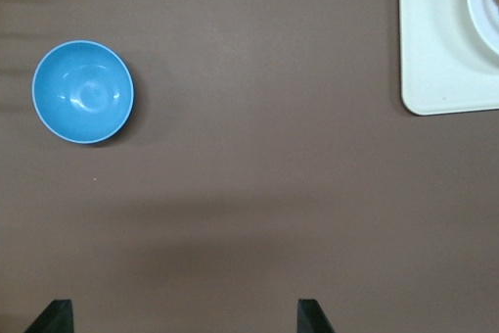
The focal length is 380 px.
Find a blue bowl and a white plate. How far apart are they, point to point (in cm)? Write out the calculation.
Blue bowl: at (82, 88), depth ≈ 53.9 cm
White plate: at (491, 22), depth ≈ 54.3 cm
Difference across the image ≈ 59.7 cm
Depth difference = 54.3 − 53.9 = 0.4 cm
Distance = √(difference across the image² + depth difference²) = √(59.7² + 0.4²) = 59.7 cm
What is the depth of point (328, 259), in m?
0.585
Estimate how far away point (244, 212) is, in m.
0.575
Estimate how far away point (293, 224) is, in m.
0.578
